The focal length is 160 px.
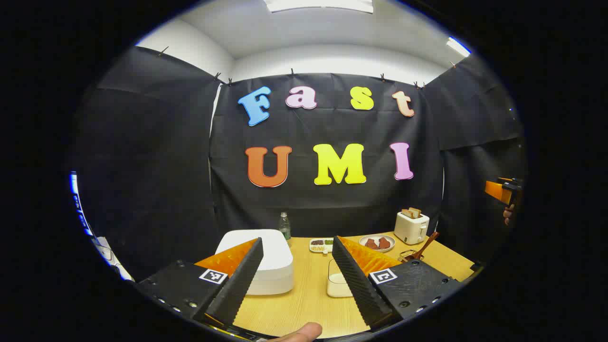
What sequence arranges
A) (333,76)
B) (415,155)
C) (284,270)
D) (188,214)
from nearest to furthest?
(284,270) < (188,214) < (415,155) < (333,76)

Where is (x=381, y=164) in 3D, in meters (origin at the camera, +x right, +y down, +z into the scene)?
(0.507, -0.060, 0.900)

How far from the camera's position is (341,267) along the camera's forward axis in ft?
0.348

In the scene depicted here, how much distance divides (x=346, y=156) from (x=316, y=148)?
8.08 inches

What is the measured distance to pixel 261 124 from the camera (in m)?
0.986

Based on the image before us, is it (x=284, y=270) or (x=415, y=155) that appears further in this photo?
(x=415, y=155)

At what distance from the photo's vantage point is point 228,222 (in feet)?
3.088

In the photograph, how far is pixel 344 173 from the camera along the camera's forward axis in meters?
0.937

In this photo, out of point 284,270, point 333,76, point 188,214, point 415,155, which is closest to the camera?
point 284,270

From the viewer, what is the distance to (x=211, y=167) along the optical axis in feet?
3.079

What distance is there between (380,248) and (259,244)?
0.680 meters

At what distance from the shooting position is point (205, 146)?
894 mm

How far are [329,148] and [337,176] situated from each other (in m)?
0.211

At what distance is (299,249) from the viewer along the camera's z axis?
0.674m

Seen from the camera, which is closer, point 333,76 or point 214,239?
point 214,239

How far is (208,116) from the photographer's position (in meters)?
0.890

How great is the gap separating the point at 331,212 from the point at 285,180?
0.372 metres

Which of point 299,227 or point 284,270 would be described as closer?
point 284,270

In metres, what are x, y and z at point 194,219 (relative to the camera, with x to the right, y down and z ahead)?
(-0.712, 0.347, 0.753)

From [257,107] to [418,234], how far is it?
133.8 cm

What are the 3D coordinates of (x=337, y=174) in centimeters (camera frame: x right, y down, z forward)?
(21.1, 1.4, 94.0)

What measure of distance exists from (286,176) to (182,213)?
74.3cm

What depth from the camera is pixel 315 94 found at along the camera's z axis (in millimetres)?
980
